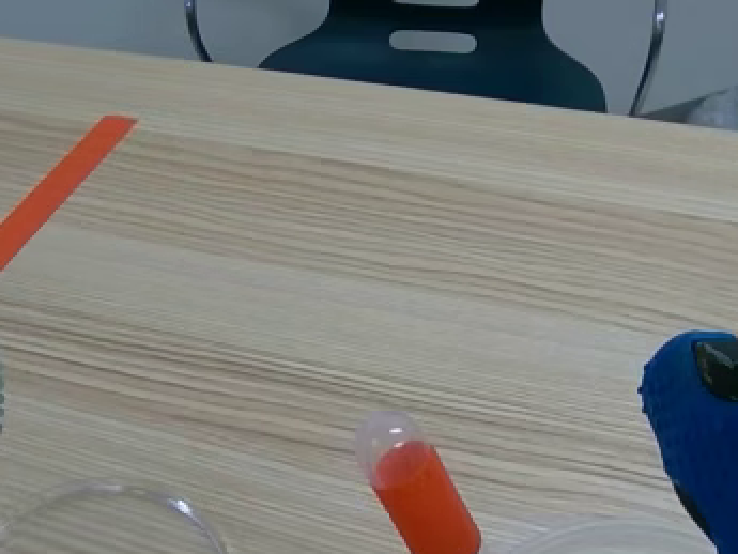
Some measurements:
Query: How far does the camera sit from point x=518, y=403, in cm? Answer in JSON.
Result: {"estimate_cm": 29.6}
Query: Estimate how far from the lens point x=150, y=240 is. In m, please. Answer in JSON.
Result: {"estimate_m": 0.374}
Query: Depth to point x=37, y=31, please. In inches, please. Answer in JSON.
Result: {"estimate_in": 41.3}
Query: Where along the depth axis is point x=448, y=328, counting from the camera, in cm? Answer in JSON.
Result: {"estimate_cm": 32.3}
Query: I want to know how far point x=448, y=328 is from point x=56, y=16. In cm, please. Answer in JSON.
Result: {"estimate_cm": 88.8}
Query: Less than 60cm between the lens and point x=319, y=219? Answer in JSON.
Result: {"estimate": true}
